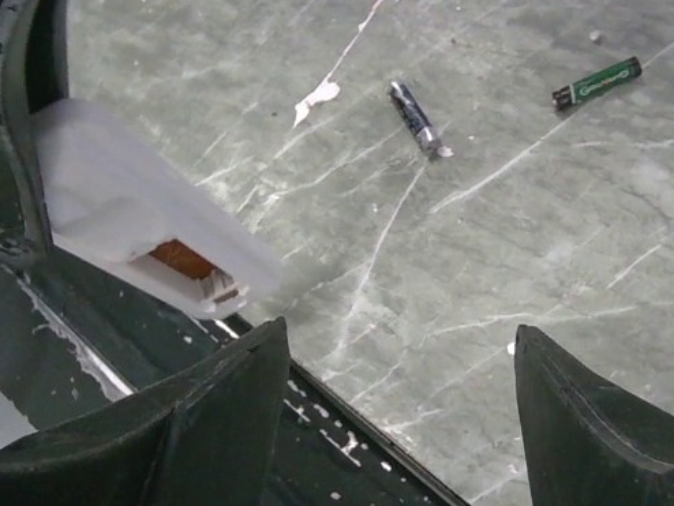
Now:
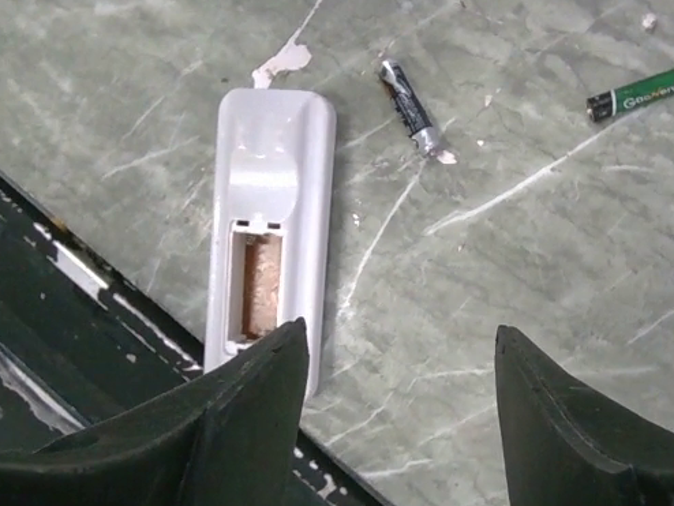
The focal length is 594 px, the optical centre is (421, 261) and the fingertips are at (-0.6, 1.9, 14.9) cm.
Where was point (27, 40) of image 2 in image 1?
[131, 102]
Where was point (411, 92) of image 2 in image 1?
[414, 102]
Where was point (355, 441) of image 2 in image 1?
[374, 397]
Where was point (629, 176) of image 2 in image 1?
[593, 150]
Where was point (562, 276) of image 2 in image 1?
[546, 235]
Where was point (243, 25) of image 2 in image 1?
[289, 73]
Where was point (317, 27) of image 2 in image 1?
[344, 69]
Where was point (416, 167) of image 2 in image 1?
[422, 161]
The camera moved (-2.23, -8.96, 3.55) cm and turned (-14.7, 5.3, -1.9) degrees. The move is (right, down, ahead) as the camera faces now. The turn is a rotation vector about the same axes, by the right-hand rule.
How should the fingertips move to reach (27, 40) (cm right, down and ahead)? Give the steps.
Match in image 1: (131, 102)
Lens distortion: small
With the camera's turn undone = (131, 102) rotated by (14.7, -5.3, 1.9) degrees = (28, -106)
Parallax in y = -106 − 40 = -146 px
Pixels from centre = -106 − 261 = -367 px
Depth = (focal length × move down − pixels from centre × move ahead) ÷ parallax = (594 × (-8.96) − (-367) × 3.55) ÷ (-146) = (-5322.24 − (-1302.85)) ÷ (-146) = -4019.39 ÷ (-146) = 27.5 cm
Right of the camera ≈ -18.5 cm
Down from the camera ≈ -10.4 cm
Offset = (right, down, depth) − fingertips = (-18.5, -10.4, 27.5) − (-0.6, 1.9, 14.9) = (-17.9, -12.3, 12.6) cm
Is that point where the fingertips would close? no
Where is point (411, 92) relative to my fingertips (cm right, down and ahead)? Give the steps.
Match in image 1: (414, 102)
Lens distortion: small
With the camera's turn undone = (414, 102) rotated by (14.7, -5.3, 1.9) degrees = (363, -80)
Parallax in y = -80 − 92 = -172 px
Pixels from centre = -80 − 261 = -341 px
Depth = (focal length × move down − pixels from centre × move ahead) ÷ parallax = (594 × (-8.96) − (-341) × 3.55) ÷ (-172) = (-5322.24 − (-1210.55)) ÷ (-172) = -4111.69 ÷ (-172) = 23.9 cm
Right of the camera = (x − centre x) × depth ÷ focal length = (411 − 421) × 23.9 ÷ 594 = -0.4 cm
Down from the camera = (y − centre y) × depth ÷ focal length = (92 − 261) × 23.9 ÷ 594 = -6.8 cm
Offset = (right, down, depth) − fingertips = (-0.4, -6.8, 23.9) − (-0.6, 1.9, 14.9) = (0.2, -8.7, 9.0) cm
Is that point where the fingertips would close? no
